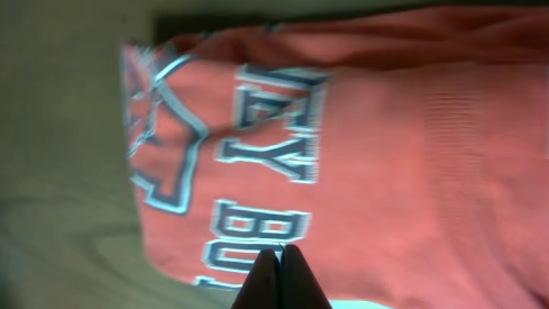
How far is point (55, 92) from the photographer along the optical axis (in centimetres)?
26.8

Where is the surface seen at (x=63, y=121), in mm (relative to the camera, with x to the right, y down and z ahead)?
(-160, -25, 275)

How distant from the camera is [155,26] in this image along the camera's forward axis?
0.729 ft

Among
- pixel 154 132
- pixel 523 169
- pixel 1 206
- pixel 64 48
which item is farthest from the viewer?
pixel 1 206

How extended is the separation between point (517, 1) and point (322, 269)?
154 millimetres

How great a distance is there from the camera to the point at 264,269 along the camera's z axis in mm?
80

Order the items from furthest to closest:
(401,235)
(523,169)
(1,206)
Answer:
(1,206), (401,235), (523,169)

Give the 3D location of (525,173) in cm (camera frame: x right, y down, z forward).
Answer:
(9.9, 0.8, 14.2)

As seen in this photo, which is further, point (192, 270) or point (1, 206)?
point (1, 206)

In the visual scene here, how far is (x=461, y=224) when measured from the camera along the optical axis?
15.6 cm

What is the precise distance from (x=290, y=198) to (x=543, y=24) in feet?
0.439

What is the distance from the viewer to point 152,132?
0.203 metres

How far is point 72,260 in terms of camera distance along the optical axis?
324 millimetres

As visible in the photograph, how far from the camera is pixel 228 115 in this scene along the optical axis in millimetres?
184

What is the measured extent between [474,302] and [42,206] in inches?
12.96

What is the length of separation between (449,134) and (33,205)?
335mm

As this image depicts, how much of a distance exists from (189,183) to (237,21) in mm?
94

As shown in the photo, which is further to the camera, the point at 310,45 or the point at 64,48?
the point at 64,48

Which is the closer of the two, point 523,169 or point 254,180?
point 523,169

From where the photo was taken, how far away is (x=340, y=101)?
161 mm

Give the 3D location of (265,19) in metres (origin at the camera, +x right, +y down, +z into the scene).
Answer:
(-0.005, -0.074, 0.198)

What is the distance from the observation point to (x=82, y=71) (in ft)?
0.831

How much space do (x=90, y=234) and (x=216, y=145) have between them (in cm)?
18.4
